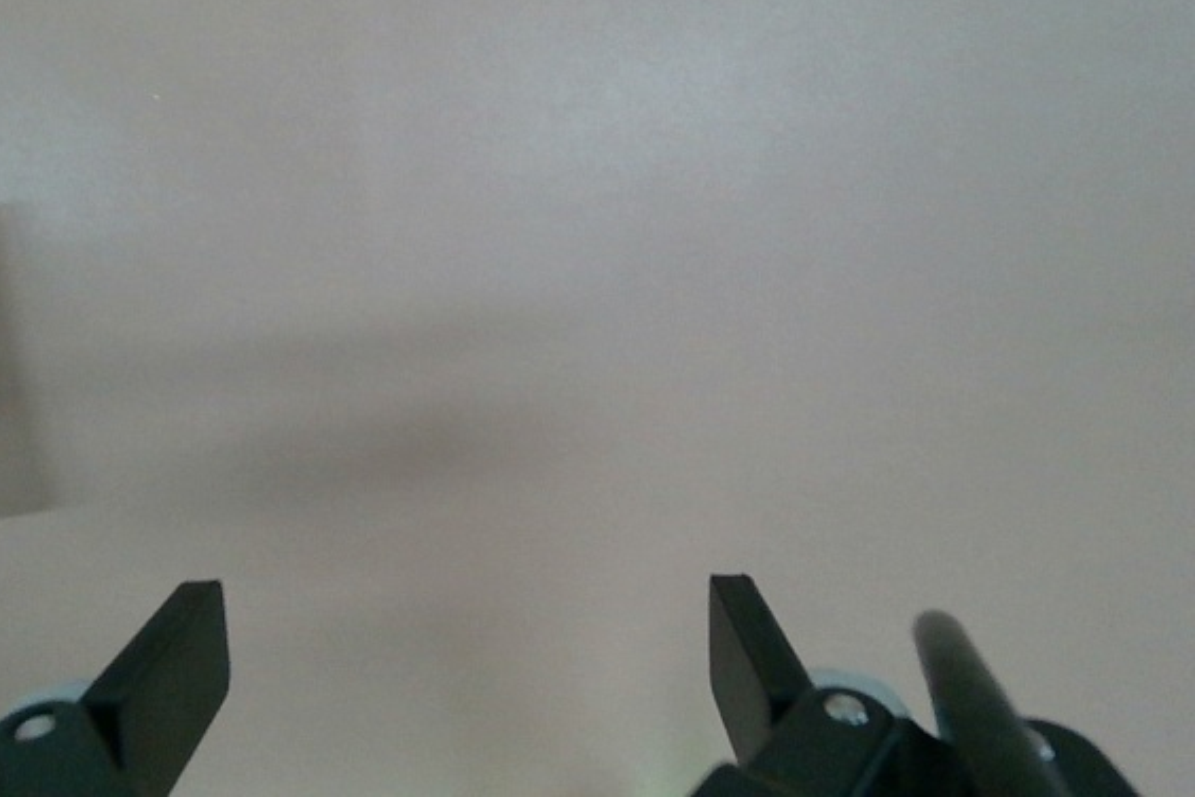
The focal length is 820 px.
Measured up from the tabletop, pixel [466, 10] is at zero centimetres.
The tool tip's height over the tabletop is forty-eight centimetres.
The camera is sixty-four centimetres above the tabletop.
